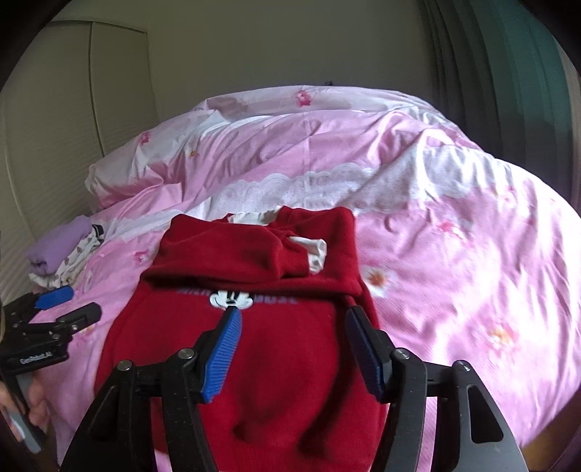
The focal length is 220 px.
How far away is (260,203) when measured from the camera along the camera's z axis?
461 mm

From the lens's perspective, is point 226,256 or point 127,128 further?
point 127,128

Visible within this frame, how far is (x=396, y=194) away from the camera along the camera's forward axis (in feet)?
1.199

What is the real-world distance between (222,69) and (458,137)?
7.267 ft

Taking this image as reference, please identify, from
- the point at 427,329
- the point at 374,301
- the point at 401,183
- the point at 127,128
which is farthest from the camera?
the point at 127,128

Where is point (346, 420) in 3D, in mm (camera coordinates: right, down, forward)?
(43, 139, 139)

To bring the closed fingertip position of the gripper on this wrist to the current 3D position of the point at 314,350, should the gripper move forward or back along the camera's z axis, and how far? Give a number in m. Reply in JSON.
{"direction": "forward", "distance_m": 0.074}

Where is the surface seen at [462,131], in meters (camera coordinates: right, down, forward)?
(1.488, -1.047, 1.343)

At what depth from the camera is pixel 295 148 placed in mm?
454

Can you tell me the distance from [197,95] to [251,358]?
8.210 ft

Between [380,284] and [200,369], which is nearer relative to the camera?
[200,369]

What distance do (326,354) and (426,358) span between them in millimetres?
104

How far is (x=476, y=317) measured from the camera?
8.10 inches

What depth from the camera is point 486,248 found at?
0.271 m

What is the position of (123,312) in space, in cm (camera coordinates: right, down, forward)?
(-24.9, 9.1, 24.7)

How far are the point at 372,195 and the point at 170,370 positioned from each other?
401 millimetres

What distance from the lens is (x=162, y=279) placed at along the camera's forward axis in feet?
0.969

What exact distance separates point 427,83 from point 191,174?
2542 millimetres

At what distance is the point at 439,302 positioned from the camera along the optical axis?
0.773ft

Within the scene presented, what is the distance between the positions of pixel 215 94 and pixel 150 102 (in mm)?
744

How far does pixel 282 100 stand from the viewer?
1.858ft

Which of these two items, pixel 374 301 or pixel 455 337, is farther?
pixel 374 301

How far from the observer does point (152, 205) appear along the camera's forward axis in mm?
543

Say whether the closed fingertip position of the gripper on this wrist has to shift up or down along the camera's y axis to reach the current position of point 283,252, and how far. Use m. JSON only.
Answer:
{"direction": "up", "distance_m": 0.034}

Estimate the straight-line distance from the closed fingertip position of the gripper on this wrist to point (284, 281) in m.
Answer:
0.147

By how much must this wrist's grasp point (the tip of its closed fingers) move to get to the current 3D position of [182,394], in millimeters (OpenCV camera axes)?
(-35, 8, -77)

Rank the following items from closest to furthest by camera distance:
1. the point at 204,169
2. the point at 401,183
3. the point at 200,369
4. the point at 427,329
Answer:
the point at 200,369 → the point at 427,329 → the point at 401,183 → the point at 204,169
